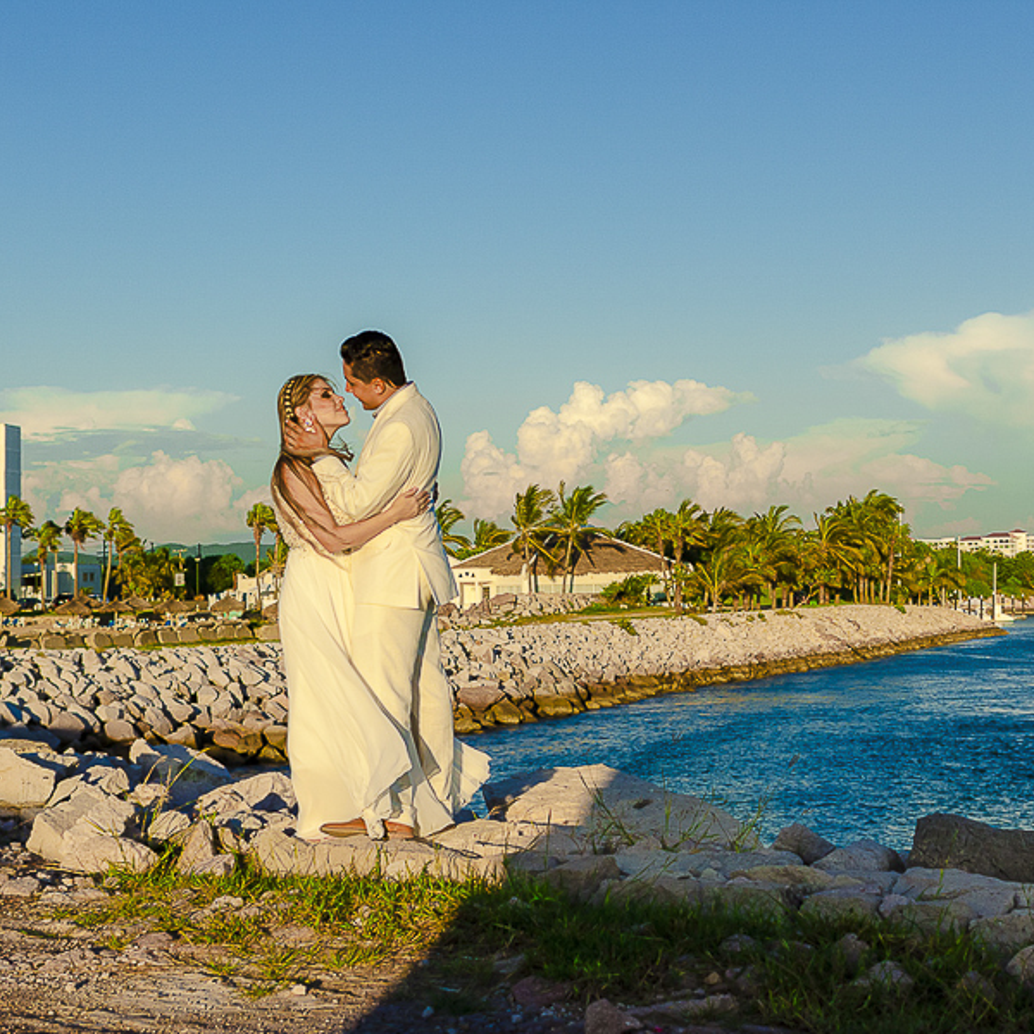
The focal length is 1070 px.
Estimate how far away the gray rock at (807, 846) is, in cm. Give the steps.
Opposite edges: (778, 832), (827, 855)
Physical size ≈ 32.5 cm
Size in the image = √((827 − 778)² + (855 − 832)²) = 54 px
Distance from the camera = focal length × physical size / size in the image = 1070 × 32.5 / 54 = 644.0 cm
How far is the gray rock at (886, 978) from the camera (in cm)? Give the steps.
Opposite edges: (854, 979), (912, 986)
Physical size ≈ 17.4 cm
Size in the image = √((912 − 854)² + (986 − 979)²) = 58 px
Distance from the camera = focal length × physical size / size in the image = 1070 × 17.4 / 58 = 321.0 cm
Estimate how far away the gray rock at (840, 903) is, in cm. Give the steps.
Opposite edges: (801, 905), (878, 905)
Physical size ≈ 28.8 cm
Size in the image = 878 − 801 = 77 px
Distance from the camera = focal length × physical size / size in the image = 1070 × 28.8 / 77 = 400.2 cm
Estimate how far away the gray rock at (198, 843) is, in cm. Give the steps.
Opposite edges: (205, 820), (187, 873)
Physical size ≈ 26.3 cm
Size in the image = √((205 − 187)² + (873 − 820)²) = 56 px
Distance from the camera = focal length × physical size / size in the image = 1070 × 26.3 / 56 = 502.5 cm
